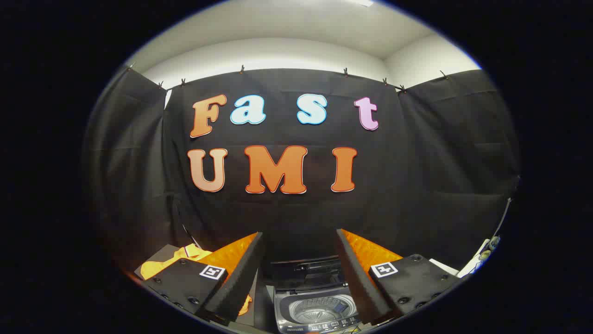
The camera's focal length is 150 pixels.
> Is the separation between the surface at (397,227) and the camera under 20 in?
No.
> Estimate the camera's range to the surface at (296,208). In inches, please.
36 in.
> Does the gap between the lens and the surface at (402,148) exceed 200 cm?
No.
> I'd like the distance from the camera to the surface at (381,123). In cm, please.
Somewhere near 97 cm.
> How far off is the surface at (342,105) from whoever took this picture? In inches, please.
Its depth is about 36 in.
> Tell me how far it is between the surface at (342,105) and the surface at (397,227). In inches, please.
That's roughly 46 in.
